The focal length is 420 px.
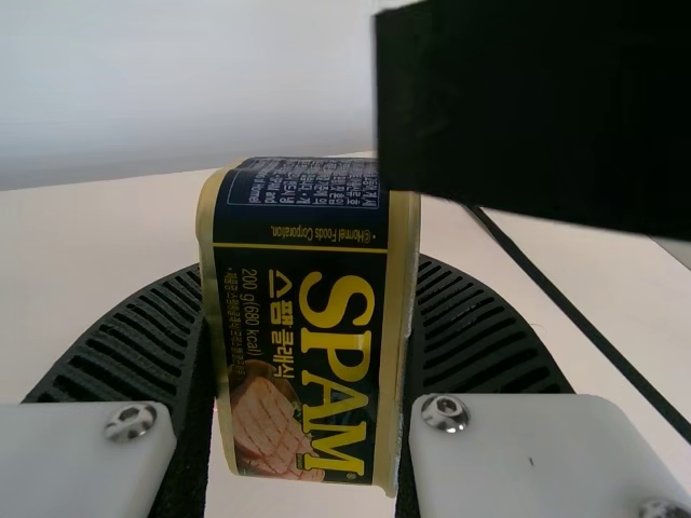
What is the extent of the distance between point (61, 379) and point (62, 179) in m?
0.41

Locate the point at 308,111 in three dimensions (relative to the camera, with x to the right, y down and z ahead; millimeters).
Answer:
(-44, -168, 502)

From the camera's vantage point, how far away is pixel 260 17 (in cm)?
38.9

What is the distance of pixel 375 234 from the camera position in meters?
0.09

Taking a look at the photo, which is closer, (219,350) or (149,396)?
(149,396)

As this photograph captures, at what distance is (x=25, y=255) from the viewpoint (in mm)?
315

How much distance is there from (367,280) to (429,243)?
38.1 centimetres

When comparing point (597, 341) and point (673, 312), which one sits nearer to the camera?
point (597, 341)

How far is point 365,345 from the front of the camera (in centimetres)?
9.5

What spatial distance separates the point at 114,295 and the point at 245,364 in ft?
0.86

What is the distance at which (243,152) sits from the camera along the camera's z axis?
495 mm

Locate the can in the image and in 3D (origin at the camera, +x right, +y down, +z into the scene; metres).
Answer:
(314,345), at (-0.007, 0.021, 0.096)

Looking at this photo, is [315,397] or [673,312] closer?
[315,397]

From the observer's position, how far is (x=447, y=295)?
104 mm

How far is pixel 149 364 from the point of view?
0.09 m

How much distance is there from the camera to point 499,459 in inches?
2.38

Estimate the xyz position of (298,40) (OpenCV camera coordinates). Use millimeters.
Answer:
(-48, -215, 426)

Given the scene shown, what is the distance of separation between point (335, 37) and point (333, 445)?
0.44 metres
